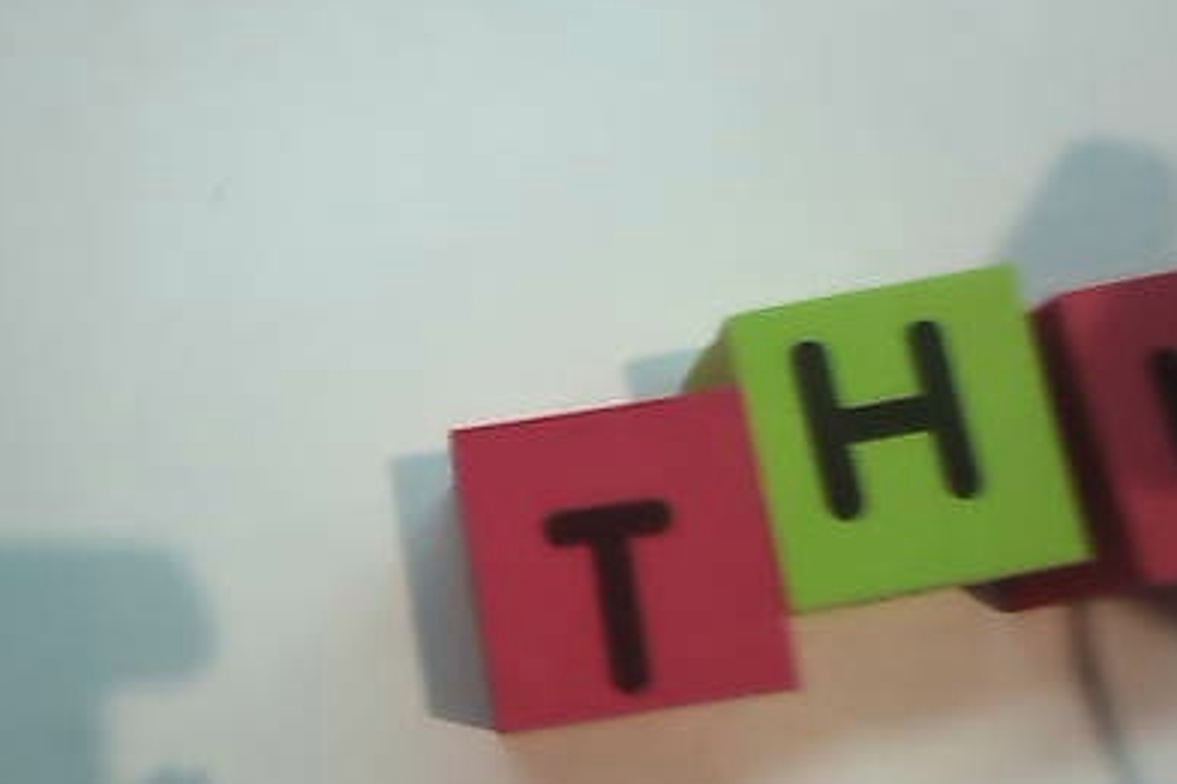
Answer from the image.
the red block at pixel column 629, row 587_width:
2.0 inches
width (the lime green block at pixel column 908, row 452):
2.0 inches
range to the red block at pixel column 629, row 587:
9.0 inches
